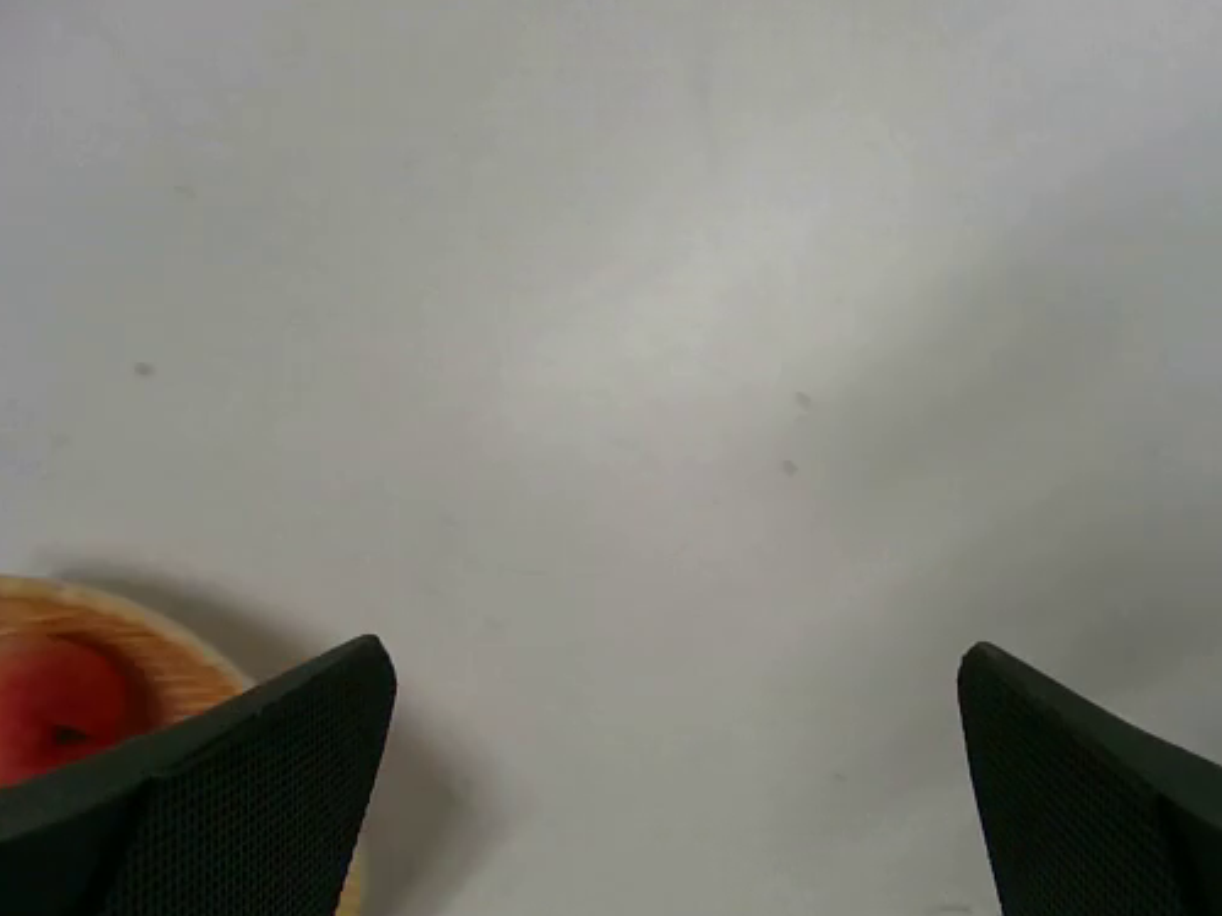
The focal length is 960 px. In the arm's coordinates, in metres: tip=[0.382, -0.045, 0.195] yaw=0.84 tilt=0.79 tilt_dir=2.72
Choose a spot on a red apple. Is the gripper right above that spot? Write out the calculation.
Red apple: at (18, 704)
Where the gripper would land: (853, 533)
Error right in the picture ≈ -0.294 m
Error up in the picture ≈ -0.069 m
Picture right, in the arm's axes = (cos(yaw), sin(yaw)) = (cos(0.84), sin(0.84)) = (0.667, 0.745)
Picture up, in the arm's axes = (-sin(yaw), cos(yaw)) = (-0.745, 0.667)
Move = error right · picture right + error up · picture up = -0.294 · (0.667, 0.745) + (-0.069) · (-0.745, 0.667) = (-0.145, -0.265) m
New position = tip + move = (0.382, -0.045) + (-0.145, -0.265) = (0.237, -0.310) m
Length of the move = √((-0.145)² + (-0.265)²) = 0.302 m
Lined up (within 0.02 m)? 0.302 ≥ 0.02, so no
